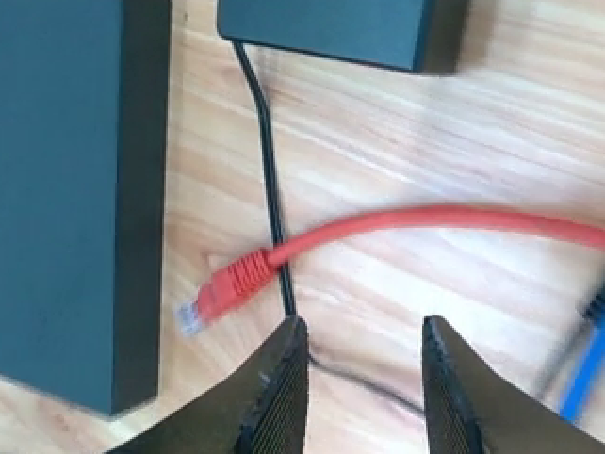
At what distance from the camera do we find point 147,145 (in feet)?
0.899

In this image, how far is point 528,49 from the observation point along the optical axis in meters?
0.205

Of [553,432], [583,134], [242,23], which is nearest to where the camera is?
[553,432]

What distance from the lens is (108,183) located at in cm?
26.6

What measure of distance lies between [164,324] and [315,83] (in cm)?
11.6

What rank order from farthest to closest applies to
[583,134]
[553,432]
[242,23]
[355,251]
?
[355,251] → [242,23] → [583,134] → [553,432]

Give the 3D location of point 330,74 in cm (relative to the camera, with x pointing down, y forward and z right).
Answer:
(-5.0, 24.1, 1.0)

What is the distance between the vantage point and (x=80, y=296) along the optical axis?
11.07 inches

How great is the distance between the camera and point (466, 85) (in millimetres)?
216

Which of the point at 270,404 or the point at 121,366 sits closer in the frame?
the point at 270,404

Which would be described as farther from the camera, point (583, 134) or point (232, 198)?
point (232, 198)

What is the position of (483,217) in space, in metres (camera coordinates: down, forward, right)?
(-0.003, 0.214, 0.054)

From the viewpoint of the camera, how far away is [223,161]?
0.883ft

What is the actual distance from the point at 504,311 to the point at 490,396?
0.123 meters

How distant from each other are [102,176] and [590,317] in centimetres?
17.2

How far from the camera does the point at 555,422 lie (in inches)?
3.54

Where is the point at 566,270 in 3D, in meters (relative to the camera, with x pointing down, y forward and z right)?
(0.013, 0.207, 0.077)

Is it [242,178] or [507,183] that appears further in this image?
[242,178]

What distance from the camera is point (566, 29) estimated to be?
199 mm

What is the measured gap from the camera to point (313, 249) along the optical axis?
253 millimetres

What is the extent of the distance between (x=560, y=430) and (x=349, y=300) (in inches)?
6.32

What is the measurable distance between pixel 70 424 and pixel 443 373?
26.3 centimetres

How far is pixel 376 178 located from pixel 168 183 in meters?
0.089
